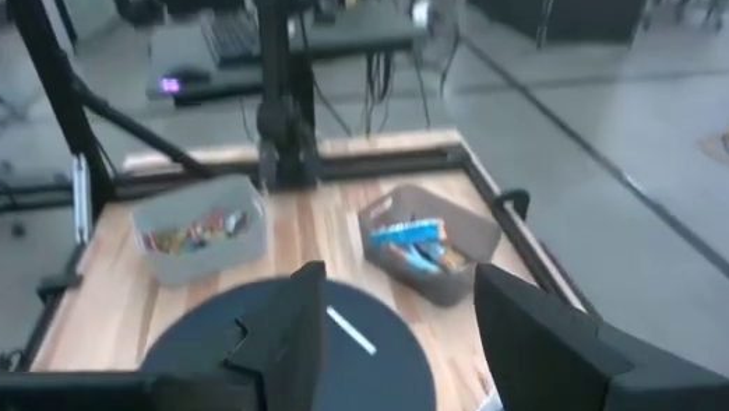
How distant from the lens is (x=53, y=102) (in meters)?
0.738

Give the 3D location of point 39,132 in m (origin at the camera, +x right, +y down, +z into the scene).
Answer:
(-2.086, -0.470, 2.851)

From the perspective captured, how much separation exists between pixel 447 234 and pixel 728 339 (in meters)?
1.555

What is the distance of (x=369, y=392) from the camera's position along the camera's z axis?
563 mm

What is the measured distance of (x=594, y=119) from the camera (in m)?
3.100

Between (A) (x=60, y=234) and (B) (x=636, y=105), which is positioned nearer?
(A) (x=60, y=234)

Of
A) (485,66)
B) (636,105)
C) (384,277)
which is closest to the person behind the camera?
(384,277)

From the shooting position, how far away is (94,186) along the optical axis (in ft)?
2.749

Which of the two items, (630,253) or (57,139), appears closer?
(630,253)

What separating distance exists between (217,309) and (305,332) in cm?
63.4

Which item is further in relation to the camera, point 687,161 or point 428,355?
point 687,161

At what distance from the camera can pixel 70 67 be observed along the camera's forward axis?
0.722 meters

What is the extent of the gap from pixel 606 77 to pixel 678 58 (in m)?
0.977

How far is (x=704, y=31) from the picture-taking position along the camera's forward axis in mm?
4682

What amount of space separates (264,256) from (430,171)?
40.3cm

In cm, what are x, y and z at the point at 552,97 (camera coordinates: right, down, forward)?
(140.4, -81.0, 339.4)

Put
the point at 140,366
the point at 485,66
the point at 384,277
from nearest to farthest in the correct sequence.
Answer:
1. the point at 140,366
2. the point at 384,277
3. the point at 485,66

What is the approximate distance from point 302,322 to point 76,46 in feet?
16.767

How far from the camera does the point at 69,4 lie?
3855 mm

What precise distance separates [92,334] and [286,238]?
321mm

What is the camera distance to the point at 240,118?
3.076 meters

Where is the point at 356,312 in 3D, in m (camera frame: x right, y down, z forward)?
(-0.012, 0.156, 0.662)

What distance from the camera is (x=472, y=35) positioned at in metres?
4.594
